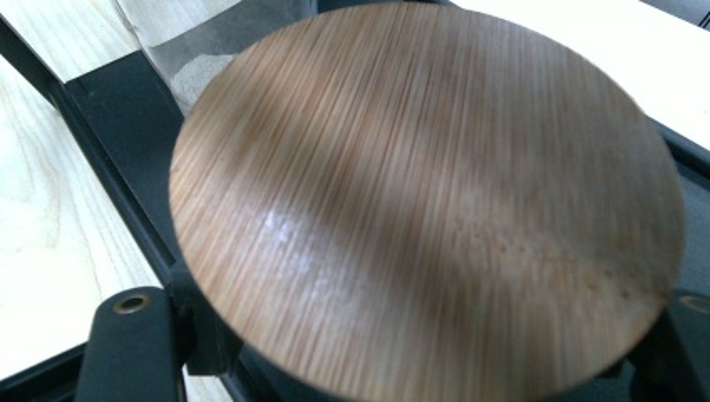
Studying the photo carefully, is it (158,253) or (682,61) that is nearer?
(158,253)

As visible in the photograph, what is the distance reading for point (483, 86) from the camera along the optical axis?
3.02 inches

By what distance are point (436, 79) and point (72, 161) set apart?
0.177m

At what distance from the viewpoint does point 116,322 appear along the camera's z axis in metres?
0.068

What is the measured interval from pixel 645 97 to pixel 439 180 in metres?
0.204

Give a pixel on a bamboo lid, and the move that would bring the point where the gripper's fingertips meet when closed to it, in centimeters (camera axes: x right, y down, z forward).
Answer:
[427, 201], offset (0.4, -0.6, -4.9)

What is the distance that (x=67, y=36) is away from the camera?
218 mm

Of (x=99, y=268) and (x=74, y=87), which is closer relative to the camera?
(x=99, y=268)

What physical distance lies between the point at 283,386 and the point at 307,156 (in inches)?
3.16

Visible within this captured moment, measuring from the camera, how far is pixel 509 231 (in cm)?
6.1

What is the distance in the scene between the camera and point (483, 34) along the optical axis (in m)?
0.085

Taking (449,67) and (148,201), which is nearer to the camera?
(449,67)

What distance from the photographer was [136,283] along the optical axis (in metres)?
0.141

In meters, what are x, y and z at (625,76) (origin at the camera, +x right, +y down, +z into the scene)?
(0.156, -0.071, 0.208)

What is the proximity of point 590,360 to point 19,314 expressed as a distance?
0.180m

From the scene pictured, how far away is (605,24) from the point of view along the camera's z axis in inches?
9.12

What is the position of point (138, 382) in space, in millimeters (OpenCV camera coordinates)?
(-33, 28, 55)

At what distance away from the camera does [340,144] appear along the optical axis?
7.0cm
